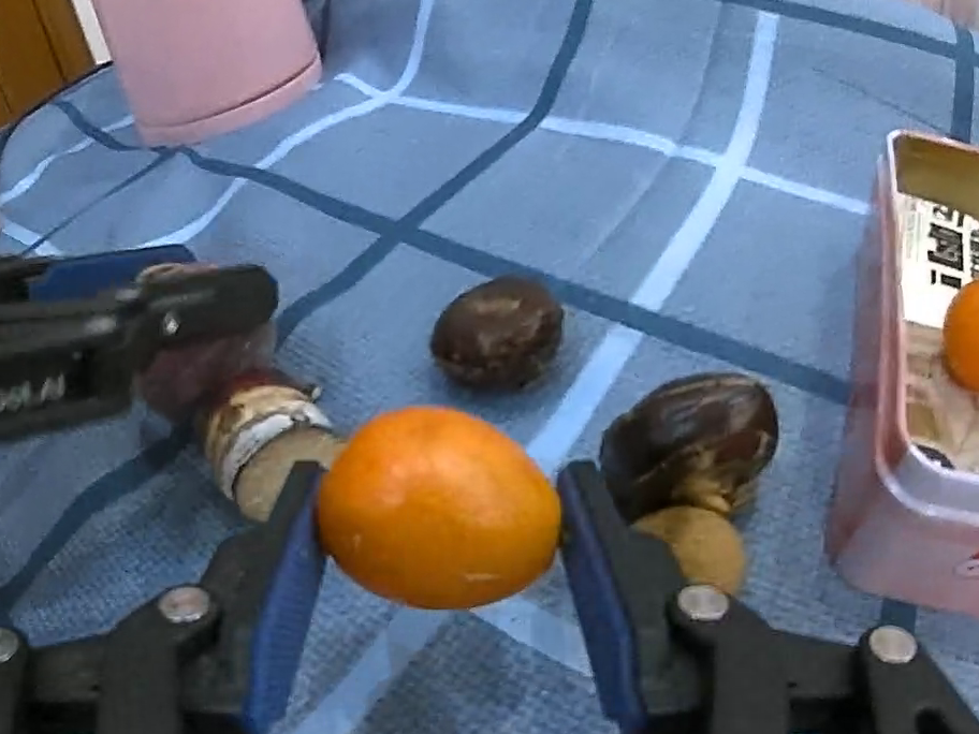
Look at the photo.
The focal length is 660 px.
<question>Looking from the camera, where would a wedge on the dark brown fruit near x=690, y=444 stop it from drifting sideways into the dark round fruit near x=499, y=334, right or left?</question>
<answer>left</answer>
<question>If the dark brown fruit near x=690, y=444 were pushed sideways until it fit snugly against the dark round fruit near x=499, y=334, which way would it travel in the photo, right or left?</question>
<answer>left</answer>
<question>Pushing a blind up over this picture from the bottom, which disappears first: the small tan fruit near x=701, y=541 or the dark round fruit near x=499, y=334?</question>
<answer>the small tan fruit</answer>
